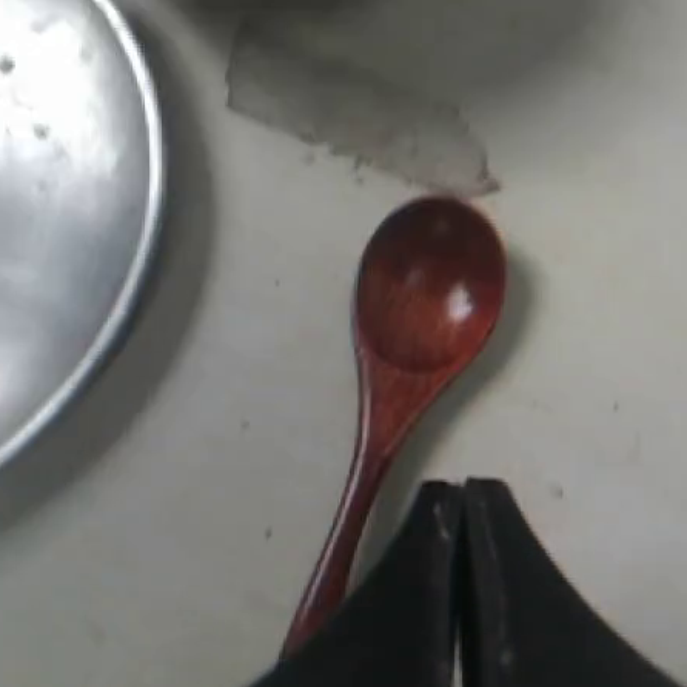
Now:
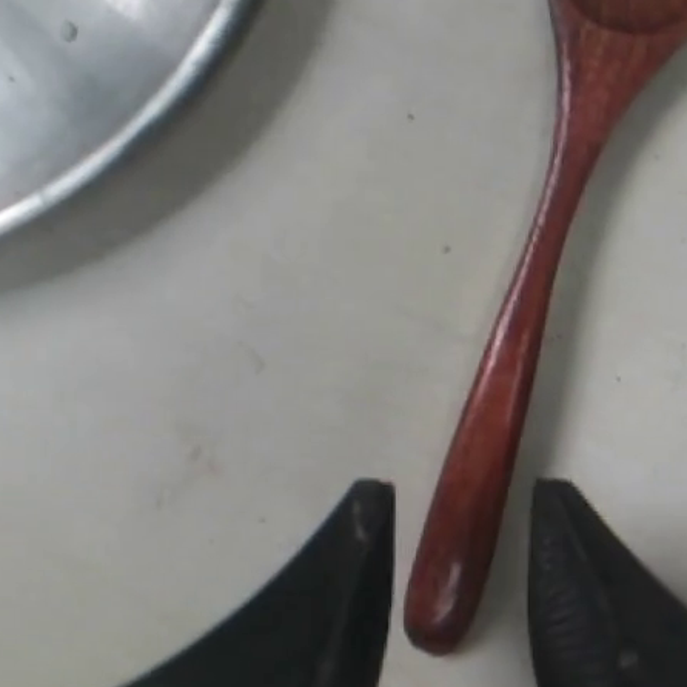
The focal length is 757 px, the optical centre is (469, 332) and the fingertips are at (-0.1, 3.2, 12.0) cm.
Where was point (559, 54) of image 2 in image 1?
[361, 384]
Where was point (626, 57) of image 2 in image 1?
[411, 387]
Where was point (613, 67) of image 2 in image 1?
[402, 393]
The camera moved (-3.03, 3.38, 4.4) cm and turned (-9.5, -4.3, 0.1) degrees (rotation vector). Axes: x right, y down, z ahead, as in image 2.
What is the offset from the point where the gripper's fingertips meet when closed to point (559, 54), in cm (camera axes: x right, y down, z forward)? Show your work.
Same point in image 1: (361, 384)
Lens distortion: small
With the camera's turn undone = (361, 384) rotated by (9.5, 4.3, -0.1) degrees = (418, 258)
Shift in y = 258 - 54 = 204 px
Pixels from centre = 258 - 332 = -74 px
Depth = (focal length · move down - pixels from centre · move ahead) / shift = (757 · 3.38 - (-74) · 4.4) / 204 = (2558.66 - (-325.6)) / 204 = 2884.26 / 204 = 14.1 cm
Right of the camera = (x - centre x) · depth / focal length = (559 - 469) · 14.1 / 757 = 1.7 cm
Down from the camera = (y - centre y) · depth / focal length = (54 - 332) · 14.1 / 757 = -5.2 cm
From the fingertips = (right, down, depth) - fingertips = (1.7, -5.2, 14.1) - (-0.1, 3.2, 12.0) = (1.8, -8.4, 2.1) cm
If I closed now, would that point be between the fingertips? no
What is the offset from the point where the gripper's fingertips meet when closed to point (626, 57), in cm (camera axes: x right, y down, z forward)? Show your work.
Same point in image 1: (411, 387)
Lens distortion: small
With the camera's turn undone = (411, 387) rotated by (9.5, 4.3, -0.1) degrees = (468, 261)
Shift in y = 261 - 57 = 204 px
Pixels from centre = 261 - 332 = -71 px
Depth = (focal length · move down - pixels from centre · move ahead) / shift = (757 · 3.38 - (-71) · 4.4) / 204 = (2558.66 - (-312.4)) / 204 = 2871.06 / 204 = 14.1 cm
Right of the camera = (x - centre x) · depth / focal length = (626 - 469) · 14.1 / 757 = 2.9 cm
Down from the camera = (y - centre y) · depth / focal length = (57 - 332) · 14.1 / 757 = -5.1 cm
From the fingertips = (right, down, depth) - fingertips = (2.9, -5.1, 14.1) - (-0.1, 3.2, 12.0) = (3.0, -8.3, 2.1) cm
If I closed now, would that point be between the fingertips? no
